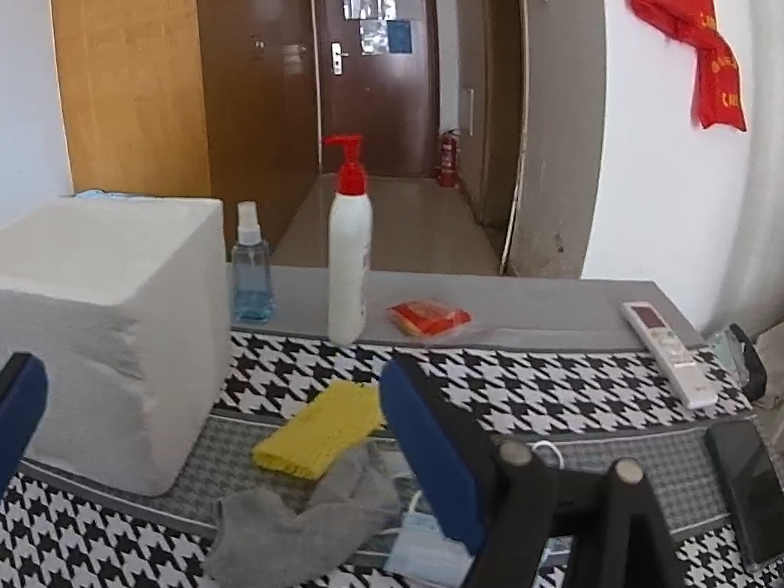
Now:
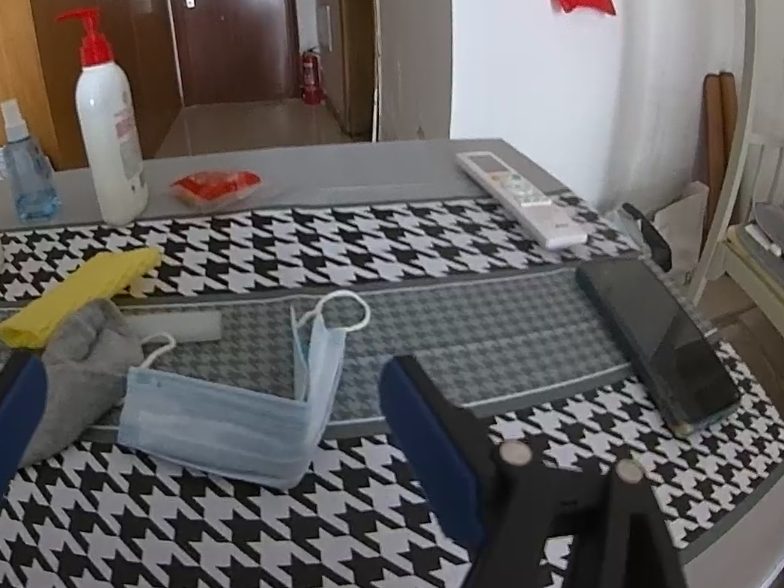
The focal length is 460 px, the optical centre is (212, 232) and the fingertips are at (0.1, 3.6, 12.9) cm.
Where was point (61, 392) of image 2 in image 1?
[343, 528]
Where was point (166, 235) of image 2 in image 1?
[389, 364]
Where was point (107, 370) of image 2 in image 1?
[378, 508]
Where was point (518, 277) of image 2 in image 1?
[665, 434]
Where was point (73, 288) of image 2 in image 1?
[325, 418]
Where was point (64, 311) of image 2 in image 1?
[332, 446]
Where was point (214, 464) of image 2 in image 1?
[457, 587]
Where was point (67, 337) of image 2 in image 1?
[345, 476]
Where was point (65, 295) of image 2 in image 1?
[319, 425]
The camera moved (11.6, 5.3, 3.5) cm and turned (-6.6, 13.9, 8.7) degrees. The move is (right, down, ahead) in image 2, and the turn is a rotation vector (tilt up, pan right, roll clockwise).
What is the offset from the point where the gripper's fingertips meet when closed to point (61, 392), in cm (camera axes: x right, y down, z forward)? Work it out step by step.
Match in image 1: (343, 528)
Lens distortion: too large to triangulate
Depth by eye ≈ 21.4 cm
Right of the camera ≈ -7.6 cm
Down from the camera ≈ 8.1 cm
Offset = (right, down, depth) − fingertips = (-7.6, 8.1, 21.4) − (0.1, 3.6, 12.9) = (-7.7, 4.5, 8.5) cm
Between the fingers? no
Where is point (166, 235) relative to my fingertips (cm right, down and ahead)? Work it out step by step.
Match in image 1: (389, 364)
Lens distortion: too large to triangulate
Depth by eye ≈ 39.1 cm
Right of the camera = (x − centre x) × depth ÷ focal length = (166 − 212) × 39.1 ÷ 460 = -3.9 cm
Down from the camera = (y − centre y) × depth ÷ focal length = (235 − 232) × 39.1 ÷ 460 = 0.3 cm
Offset = (right, down, depth) − fingertips = (-3.9, 0.3, 39.1) − (0.1, 3.6, 12.9) = (-4.0, -3.3, 26.2) cm
Between the fingers? no
